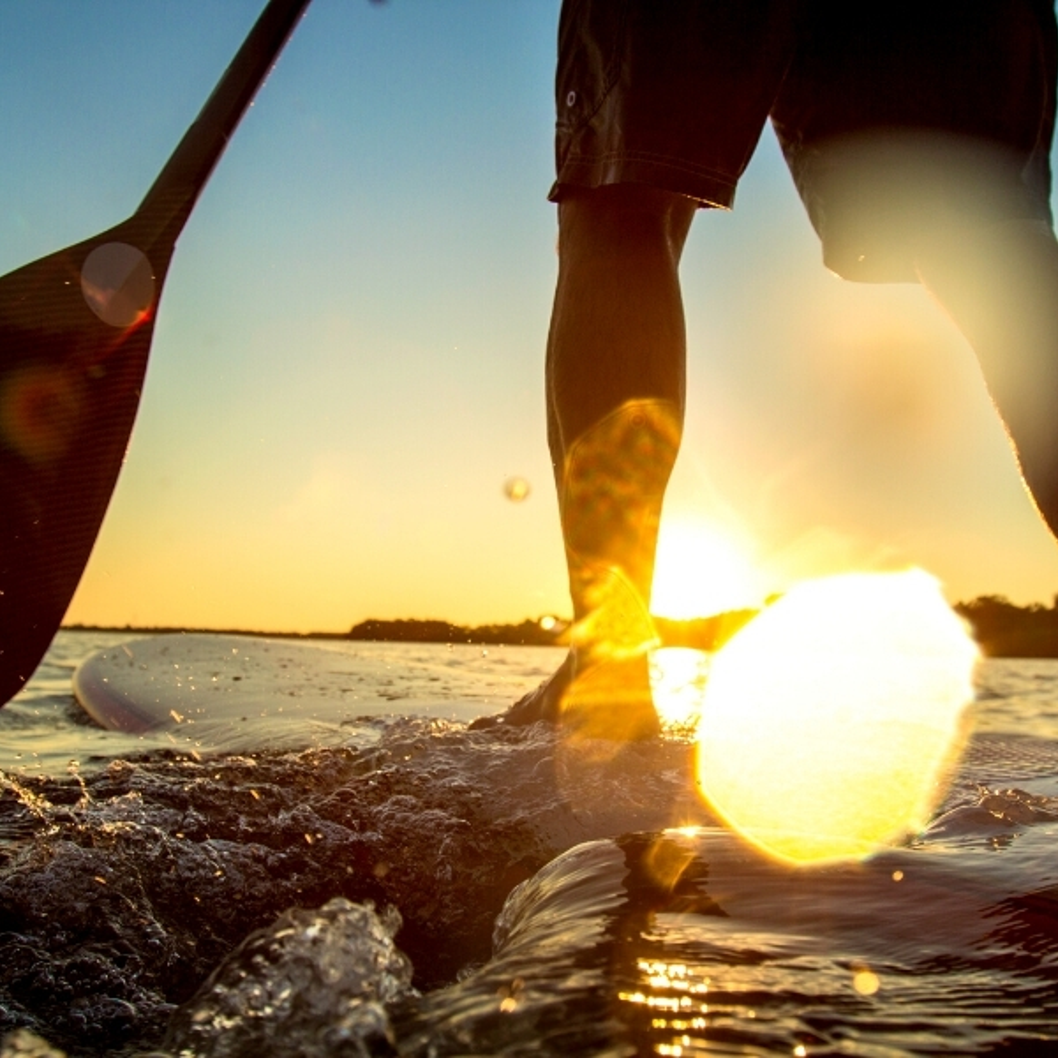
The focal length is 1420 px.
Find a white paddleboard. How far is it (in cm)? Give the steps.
Pixel: (295, 686)
Edge pixels: (73, 690), (552, 669)
Apparent size = √((552 − 73)² + (690 − 669)²) = 479 px
Real size ≈ 65.0 cm
Depth = focal length × real size ÷ apparent size = 1420 × 65.0 ÷ 479 = 192.7 cm
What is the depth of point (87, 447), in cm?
102.2
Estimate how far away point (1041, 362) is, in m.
1.121
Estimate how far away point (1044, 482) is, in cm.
112.4
